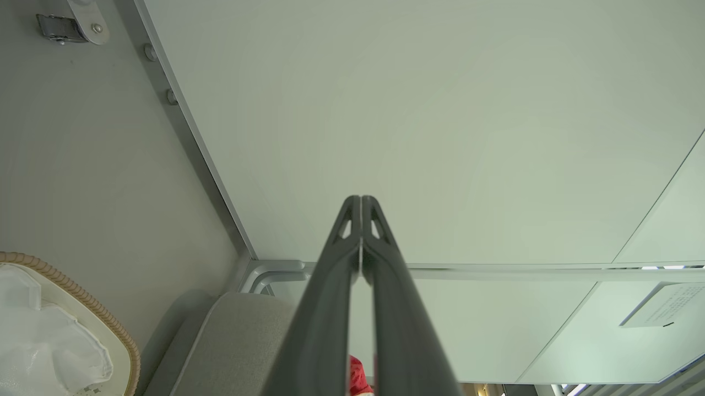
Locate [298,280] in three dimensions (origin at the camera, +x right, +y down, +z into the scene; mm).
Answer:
(-196, 331, 959)

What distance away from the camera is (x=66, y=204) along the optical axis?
41.6 cm

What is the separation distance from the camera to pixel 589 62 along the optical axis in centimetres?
47.4

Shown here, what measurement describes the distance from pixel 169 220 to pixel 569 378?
1.978 m

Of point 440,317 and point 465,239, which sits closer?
point 465,239

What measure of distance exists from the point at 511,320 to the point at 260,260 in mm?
1003

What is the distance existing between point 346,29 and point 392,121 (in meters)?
0.200

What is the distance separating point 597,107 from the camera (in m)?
0.522

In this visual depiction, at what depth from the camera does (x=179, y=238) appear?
2.215 ft

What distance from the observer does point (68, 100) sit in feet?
1.373

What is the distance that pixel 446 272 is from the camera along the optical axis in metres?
0.904

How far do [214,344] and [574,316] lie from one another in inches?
49.63

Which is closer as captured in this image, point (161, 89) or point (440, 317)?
point (161, 89)

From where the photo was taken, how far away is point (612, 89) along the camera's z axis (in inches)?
19.58

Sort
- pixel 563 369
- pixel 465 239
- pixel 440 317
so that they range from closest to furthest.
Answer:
pixel 465 239 → pixel 440 317 → pixel 563 369

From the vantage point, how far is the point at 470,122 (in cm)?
57.1

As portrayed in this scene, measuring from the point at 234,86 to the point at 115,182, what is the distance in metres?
0.301

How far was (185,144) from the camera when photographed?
705 mm

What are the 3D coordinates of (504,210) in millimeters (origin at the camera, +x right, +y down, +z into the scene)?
(406, 59, 716)

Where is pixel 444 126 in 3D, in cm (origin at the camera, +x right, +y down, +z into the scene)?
(19.7, -13.4, 58.2)

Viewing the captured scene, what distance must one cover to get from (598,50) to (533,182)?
0.303m

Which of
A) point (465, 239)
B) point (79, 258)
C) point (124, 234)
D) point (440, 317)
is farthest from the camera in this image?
point (440, 317)

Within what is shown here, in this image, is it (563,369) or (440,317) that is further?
(563,369)
